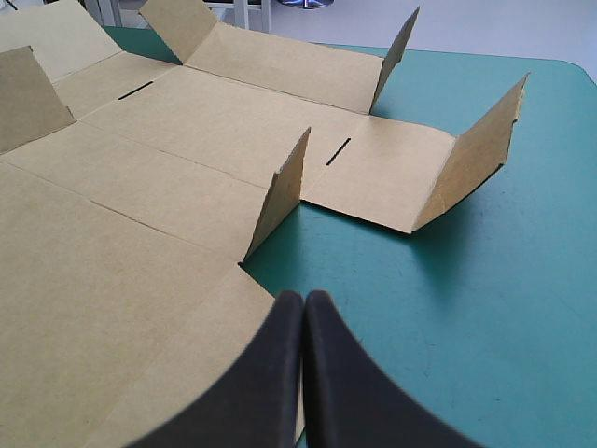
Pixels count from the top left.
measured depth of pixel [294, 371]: 0.08 m
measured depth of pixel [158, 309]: 0.32 m
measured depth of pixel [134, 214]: 0.39 m
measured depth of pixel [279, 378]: 0.08 m
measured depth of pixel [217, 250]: 0.36 m
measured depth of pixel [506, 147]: 0.32 m
